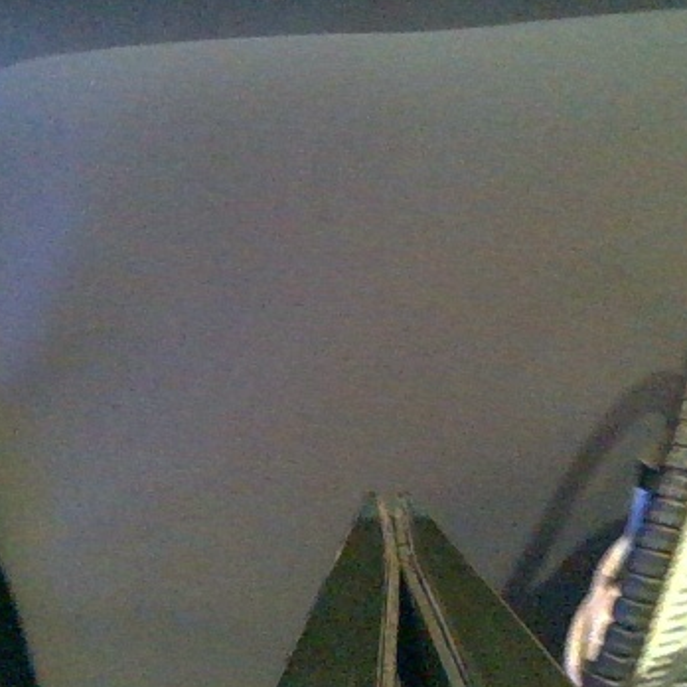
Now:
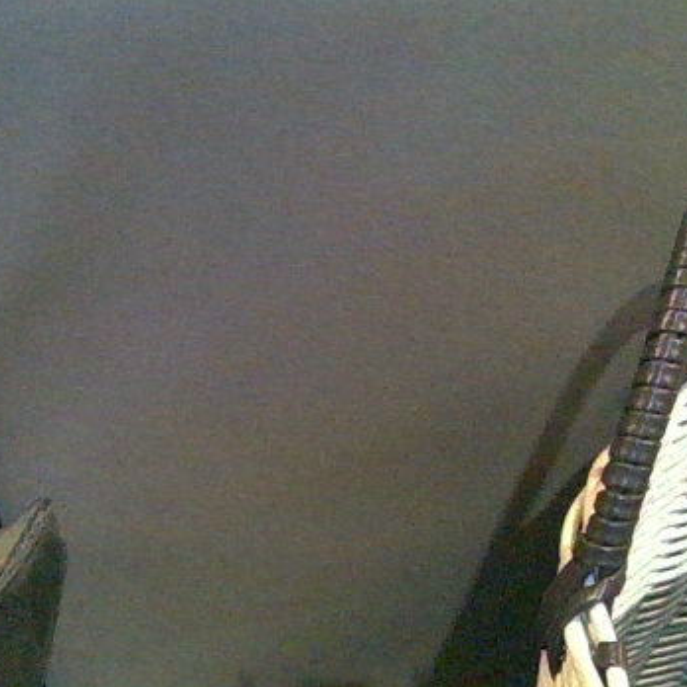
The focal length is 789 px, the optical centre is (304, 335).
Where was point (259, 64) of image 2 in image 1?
[270, 162]
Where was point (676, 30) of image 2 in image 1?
[683, 133]
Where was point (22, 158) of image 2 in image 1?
[33, 249]
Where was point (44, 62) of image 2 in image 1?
[56, 158]
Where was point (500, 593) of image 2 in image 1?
hidden
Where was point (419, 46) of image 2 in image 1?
[429, 147]
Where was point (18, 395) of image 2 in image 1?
[26, 470]
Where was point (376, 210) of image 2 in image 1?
[384, 300]
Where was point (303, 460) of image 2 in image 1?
[308, 534]
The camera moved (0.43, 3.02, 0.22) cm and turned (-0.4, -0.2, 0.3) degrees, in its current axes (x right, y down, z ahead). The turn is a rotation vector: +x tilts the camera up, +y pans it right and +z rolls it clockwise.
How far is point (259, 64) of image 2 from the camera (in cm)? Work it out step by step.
Match in image 1: (270, 162)
Lens distortion: small
Corrected for the turn = (270, 162) rotated by (0.4, 0.2, -0.3) degrees = (272, 156)
Parallax in y = 156 - 64 = 92 px
Pixels from centre = 156 - 335 = -179 px
Depth = (focal length * move down - pixels from centre * move ahead) / parallax = (789 * 3.02 - (-179) * 0.22) / 92 = (2382.78 - (-39.38)) / 92 = 2422.16 / 92 = 26.3 cm
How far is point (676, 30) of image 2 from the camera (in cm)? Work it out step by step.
Match in image 1: (683, 133)
Lens distortion: small
Corrected for the turn = (683, 133) rotated by (0.4, 0.2, -0.3) degrees = (686, 125)
Parallax in y = 125 - 30 = 95 px
Pixels from centre = 125 - 335 = -210 px
Depth = (focal length * move down - pixels from centre * move ahead) / parallax = (789 * 3.02 - (-210) * 0.22) / 95 = (2382.78 - (-46.2)) / 95 = 2428.98 / 95 = 25.6 cm
